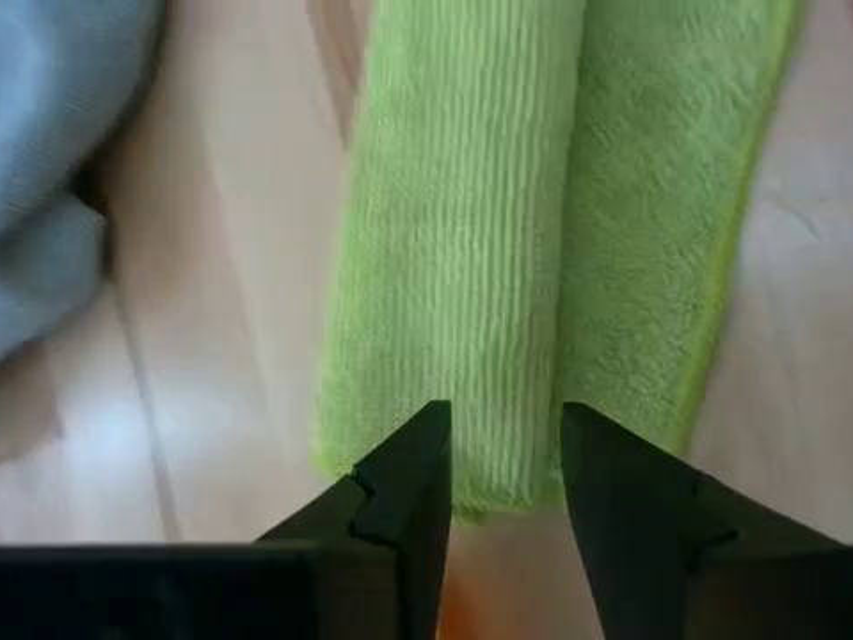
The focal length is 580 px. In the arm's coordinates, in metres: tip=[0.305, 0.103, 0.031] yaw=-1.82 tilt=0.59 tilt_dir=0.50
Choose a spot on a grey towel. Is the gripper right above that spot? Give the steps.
Grey towel: at (9, 72)
Where the gripper would land: (519, 422)
Offset right in the image ≈ -0.143 m
Offset up in the image ≈ 0.095 m
Image right, in the arm's axes = (cos(yaw), sin(yaw)) = (cos(-1.82), sin(-1.82)) = (-0.247, -0.969)
Image up, in the arm's axes = (-sin(yaw), cos(yaw)) = (0.969, -0.247)
Move = offset right × image right + offset up × image up = -0.143 × (-0.247, -0.969) + 0.095 × (0.969, -0.247) = (0.127, 0.115) m
New position = tip + move = (0.305, 0.103) + (0.127, 0.115) = (0.432, 0.218) m
Distance to move = √(0.127² + 0.115²) = 0.171 m
Lined up (within 0.02 m)? 0.171 ≥ 0.02, so no
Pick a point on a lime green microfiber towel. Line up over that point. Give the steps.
Lime green microfiber towel: at (562, 123)
Where the gripper would land: (519, 422)
Offset right in the image ≈ 0.009 m
Offset up in the image ≈ 0.061 m
Image right, in the arm's axes = (cos(yaw), sin(yaw)) = (cos(-1.82), sin(-1.82)) = (-0.247, -0.969)
Image up, in the arm's axes = (-sin(yaw), cos(yaw)) = (0.969, -0.247)
Move = offset right × image right + offset up × image up = 0.009 × (-0.247, -0.969) + 0.061 × (0.969, -0.247) = (0.057, -0.024) m
New position = tip + move = (0.305, 0.103) + (0.057, -0.024) = (0.362, 0.079) m
Distance to move = √(0.057² + (-0.024)²) = 0.062 m
Already lined up (within 0.02 m)? 0.062 ≥ 0.02, so no
